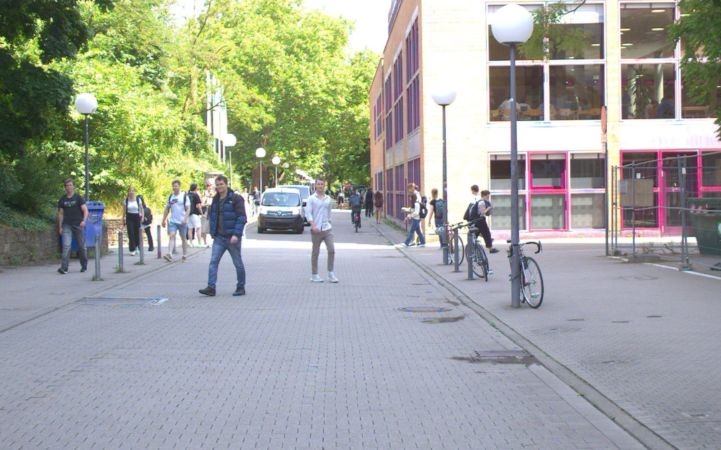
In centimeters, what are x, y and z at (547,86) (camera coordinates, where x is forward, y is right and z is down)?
(5293, 721, -530)

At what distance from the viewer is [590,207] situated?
43.2m

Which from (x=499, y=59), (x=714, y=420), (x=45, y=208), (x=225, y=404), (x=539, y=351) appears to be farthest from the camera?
(x=499, y=59)

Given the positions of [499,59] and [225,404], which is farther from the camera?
[499,59]

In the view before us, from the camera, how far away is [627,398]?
400 inches

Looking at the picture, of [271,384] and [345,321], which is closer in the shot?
[271,384]

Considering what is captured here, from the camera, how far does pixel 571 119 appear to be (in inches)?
1691

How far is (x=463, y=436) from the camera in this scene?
880 cm

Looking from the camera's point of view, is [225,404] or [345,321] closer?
[225,404]

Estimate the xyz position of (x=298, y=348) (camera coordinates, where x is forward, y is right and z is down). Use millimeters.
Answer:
(13814, -623, 1237)

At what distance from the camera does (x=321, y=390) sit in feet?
35.4

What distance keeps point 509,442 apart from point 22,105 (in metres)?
24.2

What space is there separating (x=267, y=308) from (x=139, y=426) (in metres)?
9.77

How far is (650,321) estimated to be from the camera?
52.5 ft

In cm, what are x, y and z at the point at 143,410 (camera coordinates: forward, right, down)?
(988, -156, 132)

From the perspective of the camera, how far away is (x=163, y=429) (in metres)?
8.96

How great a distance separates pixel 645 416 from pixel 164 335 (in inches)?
271

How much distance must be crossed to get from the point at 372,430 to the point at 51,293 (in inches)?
509

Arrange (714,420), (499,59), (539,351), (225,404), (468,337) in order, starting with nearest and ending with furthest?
(714,420) < (225,404) < (539,351) < (468,337) < (499,59)

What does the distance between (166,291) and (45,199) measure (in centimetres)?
1045

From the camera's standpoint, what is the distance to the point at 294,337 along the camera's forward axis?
14839 mm

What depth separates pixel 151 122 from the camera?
41.7 metres

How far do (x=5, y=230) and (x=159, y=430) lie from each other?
20921 mm
